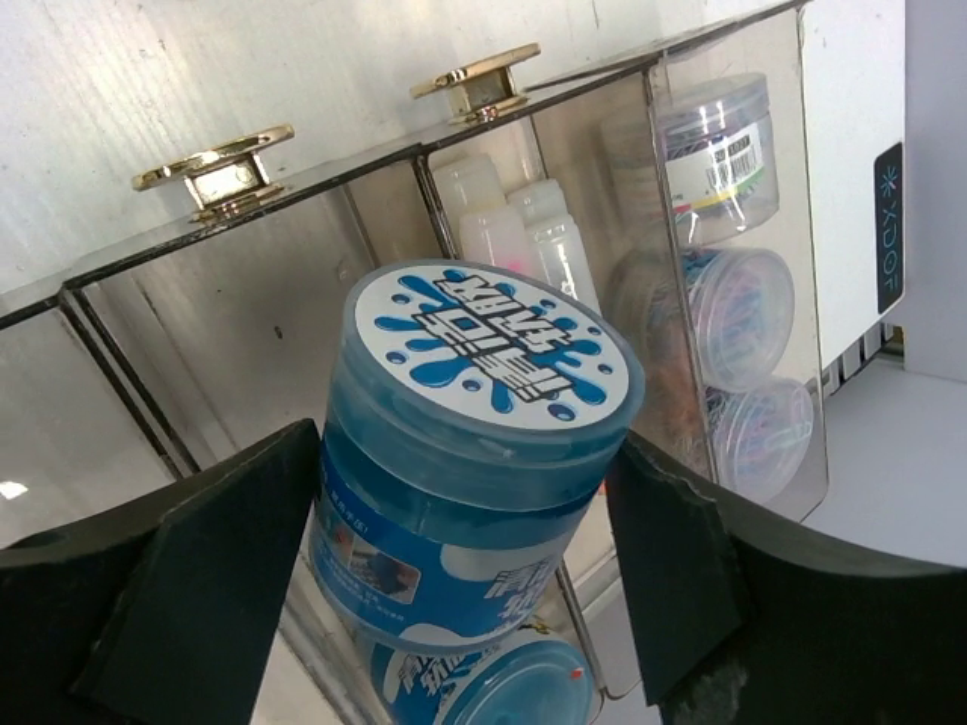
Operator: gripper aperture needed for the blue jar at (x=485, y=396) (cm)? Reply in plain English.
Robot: To fit around the blue jar at (x=485, y=396), the fingers should spread 5.4 cm.
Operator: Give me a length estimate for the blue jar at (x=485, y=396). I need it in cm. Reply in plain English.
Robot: At its longest, the blue jar at (x=485, y=396) measures roughly 8.7 cm.
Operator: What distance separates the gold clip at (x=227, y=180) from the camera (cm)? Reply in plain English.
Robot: The z-distance from the camera to the gold clip at (x=227, y=180) is 13.9 cm.
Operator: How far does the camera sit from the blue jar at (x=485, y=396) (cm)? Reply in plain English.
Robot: From the lens, the blue jar at (x=485, y=396) is about 10.2 cm away.
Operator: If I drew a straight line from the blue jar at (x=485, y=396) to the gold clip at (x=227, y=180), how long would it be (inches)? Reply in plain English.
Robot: In the real scene, the blue jar at (x=485, y=396) and the gold clip at (x=227, y=180) are separated by 3.4 in, point to point.
